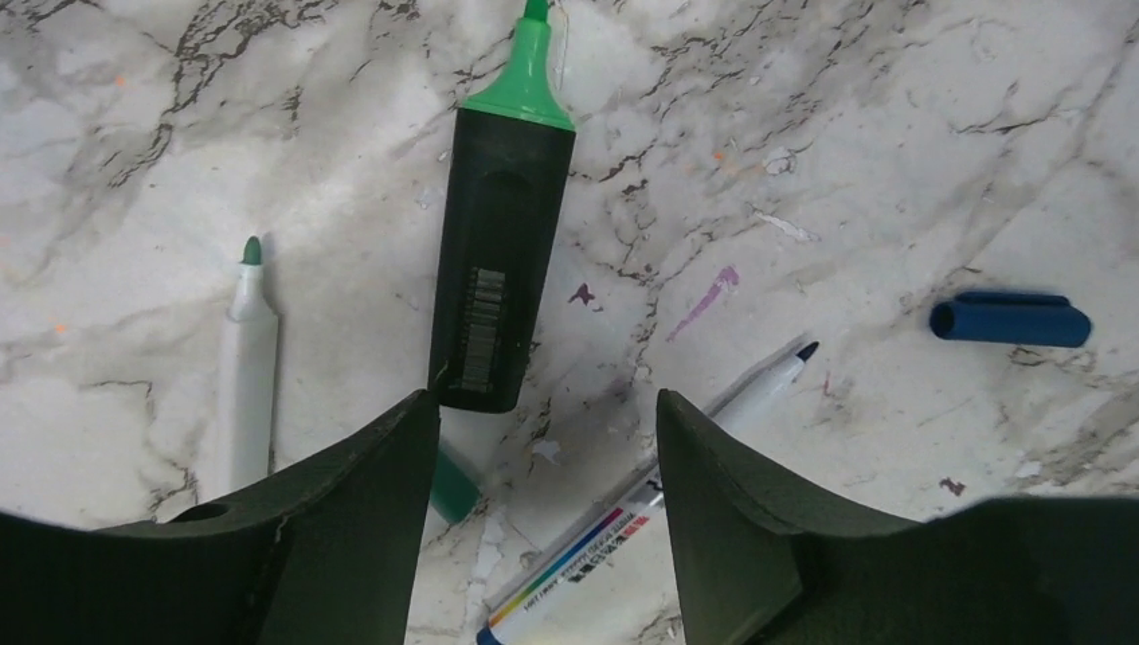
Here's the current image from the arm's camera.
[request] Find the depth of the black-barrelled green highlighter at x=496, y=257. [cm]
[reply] The depth is 13.8 cm.
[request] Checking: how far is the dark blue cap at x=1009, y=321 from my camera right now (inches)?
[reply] Close to 6.3 in.
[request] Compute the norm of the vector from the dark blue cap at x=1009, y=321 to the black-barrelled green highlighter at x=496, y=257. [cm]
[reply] 14.2 cm or so.
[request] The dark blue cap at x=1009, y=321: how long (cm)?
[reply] Around 4.3 cm long.
